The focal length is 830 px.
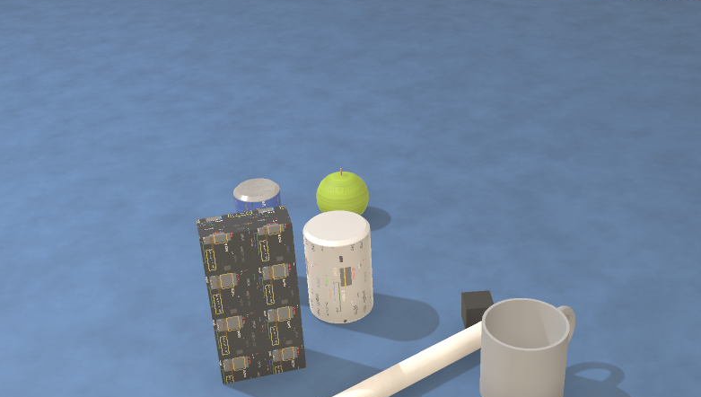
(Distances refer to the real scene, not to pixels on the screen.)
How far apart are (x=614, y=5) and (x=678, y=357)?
1300 mm

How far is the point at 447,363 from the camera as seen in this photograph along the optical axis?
851 mm

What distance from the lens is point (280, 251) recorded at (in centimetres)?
79.9

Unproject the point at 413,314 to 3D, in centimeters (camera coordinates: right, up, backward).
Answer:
(7.2, -13.3, -94.5)

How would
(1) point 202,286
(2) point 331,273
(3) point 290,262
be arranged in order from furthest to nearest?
(1) point 202,286 > (2) point 331,273 > (3) point 290,262

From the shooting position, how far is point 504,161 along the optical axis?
1.275m

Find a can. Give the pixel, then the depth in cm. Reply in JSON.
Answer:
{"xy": [338, 266], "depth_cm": 89.5}

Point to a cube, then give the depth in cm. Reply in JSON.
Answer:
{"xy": [475, 306], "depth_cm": 90.0}

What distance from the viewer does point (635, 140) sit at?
1316 mm

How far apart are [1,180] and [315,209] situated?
0.521m

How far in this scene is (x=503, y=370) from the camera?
0.773 meters

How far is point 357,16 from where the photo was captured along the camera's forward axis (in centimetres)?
199.5

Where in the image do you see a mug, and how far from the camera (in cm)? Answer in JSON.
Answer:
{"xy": [520, 369], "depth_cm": 76.3}

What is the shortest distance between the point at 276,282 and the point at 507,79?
0.904m

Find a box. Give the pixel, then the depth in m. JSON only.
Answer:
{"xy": [253, 292], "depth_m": 0.813}

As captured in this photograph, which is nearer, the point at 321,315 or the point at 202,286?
the point at 321,315

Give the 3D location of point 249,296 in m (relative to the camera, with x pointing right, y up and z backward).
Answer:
(-0.099, -0.097, -0.815)

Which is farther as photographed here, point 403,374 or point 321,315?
point 321,315

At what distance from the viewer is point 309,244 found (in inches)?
35.39

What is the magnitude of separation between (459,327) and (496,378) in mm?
141

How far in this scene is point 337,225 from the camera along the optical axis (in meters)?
0.912
